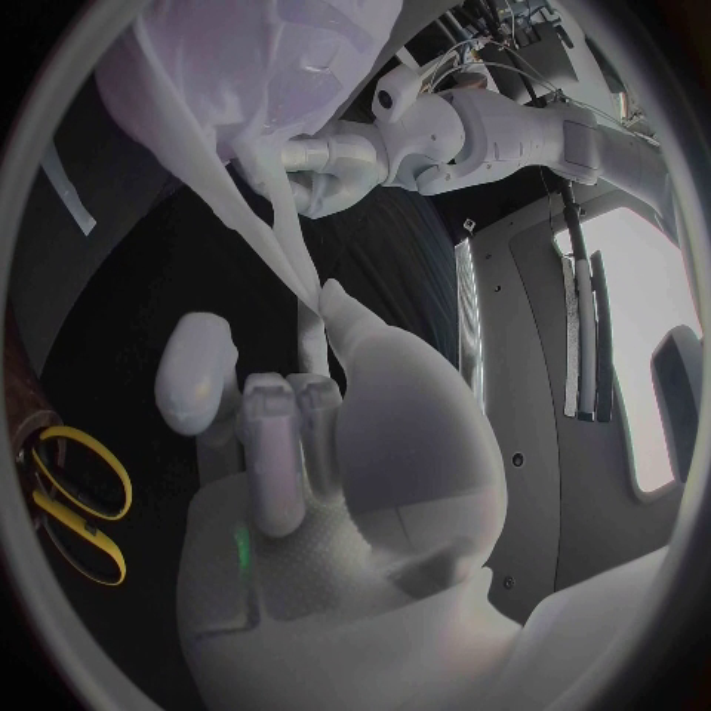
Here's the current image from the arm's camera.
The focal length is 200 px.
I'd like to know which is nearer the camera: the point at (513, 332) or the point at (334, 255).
It's the point at (334, 255).

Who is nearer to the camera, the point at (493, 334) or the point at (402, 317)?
It's the point at (402, 317).

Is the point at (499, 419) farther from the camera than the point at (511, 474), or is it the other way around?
The point at (499, 419) is deeper.

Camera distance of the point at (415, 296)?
The camera is 1.194 m from the point at (415, 296).

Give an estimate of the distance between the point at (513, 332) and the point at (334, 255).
Just about 1.471 m.

